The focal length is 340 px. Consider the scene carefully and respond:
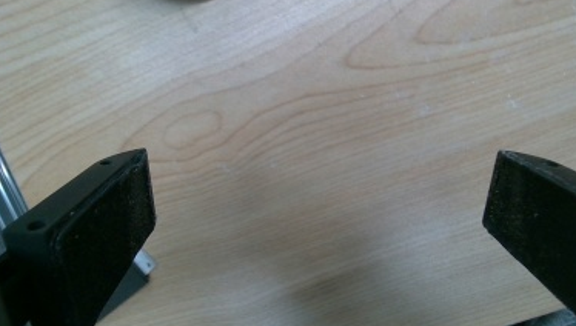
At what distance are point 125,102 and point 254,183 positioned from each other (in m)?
0.062

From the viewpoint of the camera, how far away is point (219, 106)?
0.133 m

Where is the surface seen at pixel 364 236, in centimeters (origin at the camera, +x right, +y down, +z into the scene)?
(3.2, 3.0, 14.1)

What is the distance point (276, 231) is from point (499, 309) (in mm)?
101

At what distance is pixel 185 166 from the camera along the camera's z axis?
0.138 meters

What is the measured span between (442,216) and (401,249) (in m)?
0.022

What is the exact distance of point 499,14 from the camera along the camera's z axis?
0.125m

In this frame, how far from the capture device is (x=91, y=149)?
137mm

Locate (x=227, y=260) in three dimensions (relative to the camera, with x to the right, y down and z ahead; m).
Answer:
(-0.026, 0.042, 0.144)

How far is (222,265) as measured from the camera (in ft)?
0.474

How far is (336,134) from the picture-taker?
134mm

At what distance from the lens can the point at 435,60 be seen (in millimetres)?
128

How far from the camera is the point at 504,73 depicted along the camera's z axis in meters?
0.128

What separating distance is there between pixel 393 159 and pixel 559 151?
6.5 centimetres

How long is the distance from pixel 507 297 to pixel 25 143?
0.702ft

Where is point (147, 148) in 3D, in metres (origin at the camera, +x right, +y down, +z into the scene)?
(-0.058, -0.006, 0.137)

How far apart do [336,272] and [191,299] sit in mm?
64

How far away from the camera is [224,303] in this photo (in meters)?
0.148
